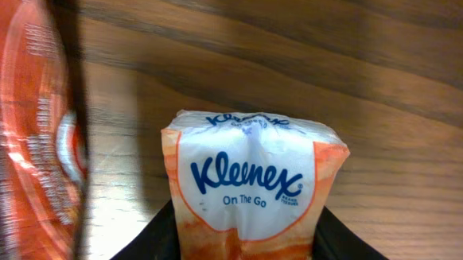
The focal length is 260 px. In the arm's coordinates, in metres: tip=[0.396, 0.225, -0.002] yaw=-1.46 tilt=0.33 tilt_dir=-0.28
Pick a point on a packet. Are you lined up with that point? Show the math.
Packet: pixel (253, 163)
Where the gripper would land: (235, 210)
Gap right in the image ≈ 0.001 m
Gap up in the image ≈ 0.027 m
Image right, in the arm's axes = (cos(yaw), sin(yaw)) = (cos(-1.46), sin(-1.46)) = (0.111, -0.994)
Image up, in the arm's axes = (-sin(yaw), cos(yaw)) = (0.994, 0.111)
Move = gap right × image right + gap up × image up = 0.001 × (0.111, -0.994) + 0.027 × (0.994, 0.111) = (0.027, 0.002) m
Target = tip + move = (0.396, 0.225) + (0.027, 0.002) = (0.423, 0.227) m
Distance to move = √(0.027² + 0.002²) = 0.027 m
Lined up (within 0.02 m)? 0.027 ≥ 0.02, so no
